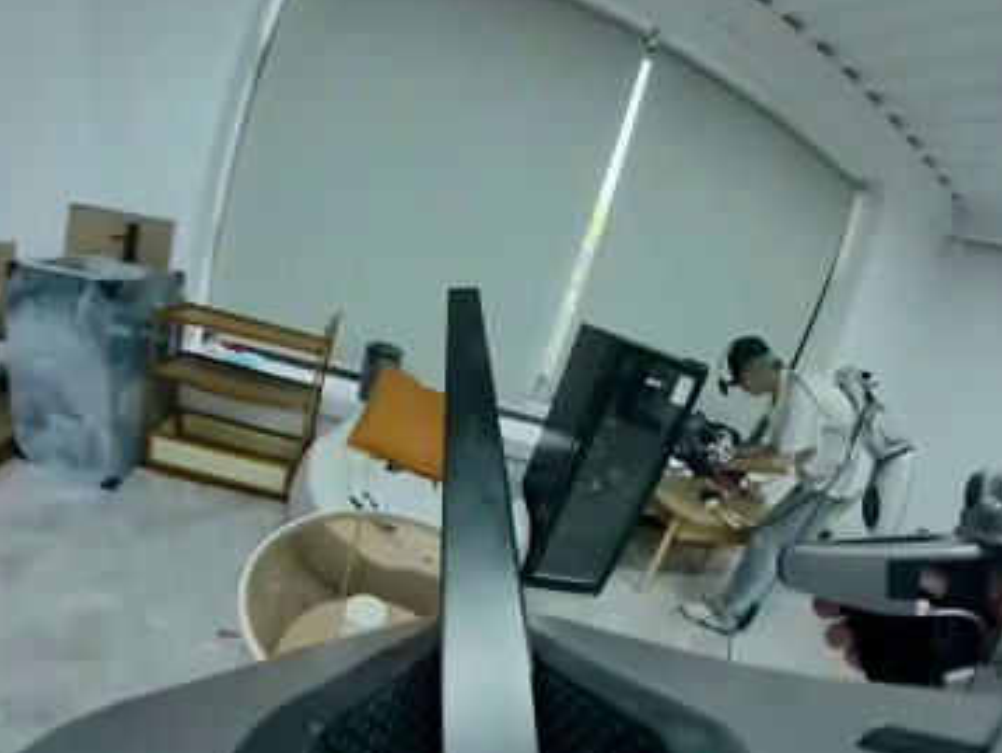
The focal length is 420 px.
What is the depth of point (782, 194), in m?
1.948
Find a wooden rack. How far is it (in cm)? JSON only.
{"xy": [250, 457], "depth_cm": 159.0}
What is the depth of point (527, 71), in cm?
161.8
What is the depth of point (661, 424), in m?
1.432
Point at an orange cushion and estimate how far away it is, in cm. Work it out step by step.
Position in the image: (398, 426)
Opposite edges: (393, 462), (425, 388)
Size in pixels = √((425 − 393)² + (462 − 388)²) = 81 px
True size ≈ 34.3 cm
Depth = focal length × true size / size in pixels = 420 × 34.3 / 81 = 177.9 cm
